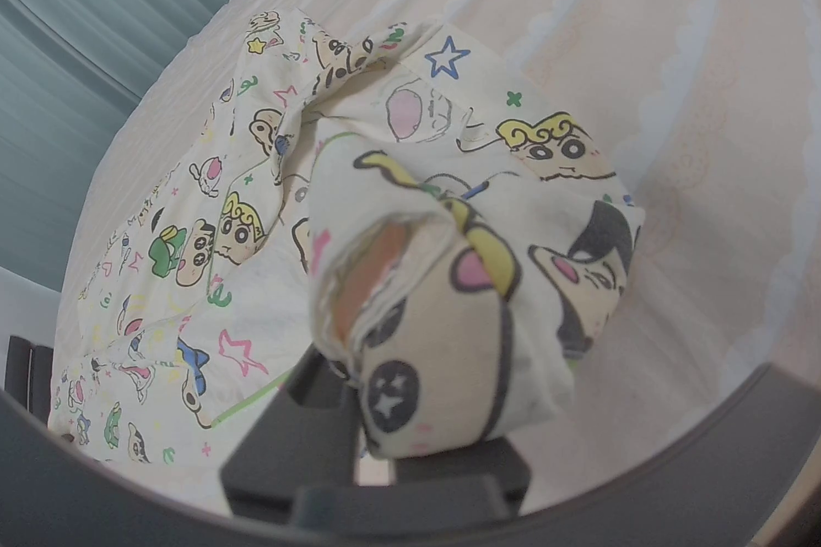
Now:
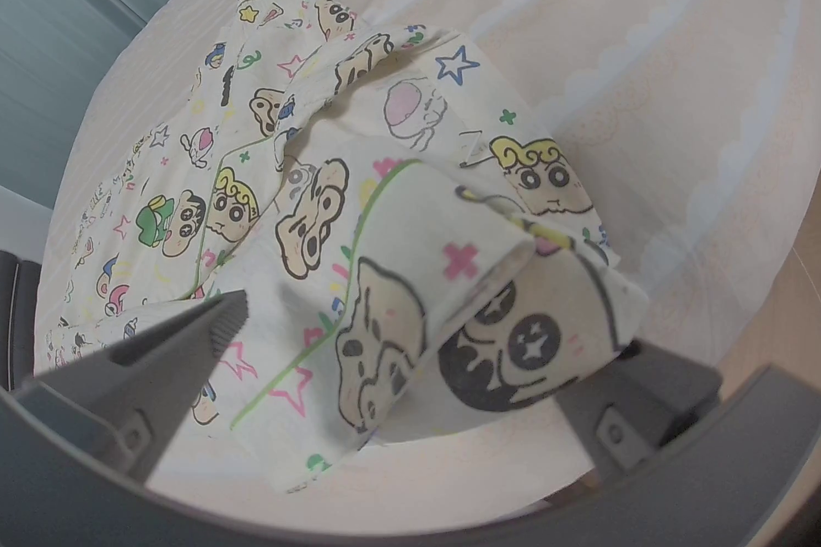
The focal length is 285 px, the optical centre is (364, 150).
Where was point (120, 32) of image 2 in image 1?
[116, 110]
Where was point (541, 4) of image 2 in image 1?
[575, 24]
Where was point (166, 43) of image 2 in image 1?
[159, 121]
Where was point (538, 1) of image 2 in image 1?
[569, 21]
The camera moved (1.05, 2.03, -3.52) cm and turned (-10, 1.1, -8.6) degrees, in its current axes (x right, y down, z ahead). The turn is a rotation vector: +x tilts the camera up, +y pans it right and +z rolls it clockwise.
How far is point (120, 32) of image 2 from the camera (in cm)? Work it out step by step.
Same point in image 1: (116, 110)
Lens distortion: too large to triangulate
Depth by eye ≈ 109.0 cm
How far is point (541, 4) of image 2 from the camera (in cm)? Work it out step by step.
Same point in image 1: (575, 24)
Lens distortion: too large to triangulate
Depth by eye ≈ 15.1 cm
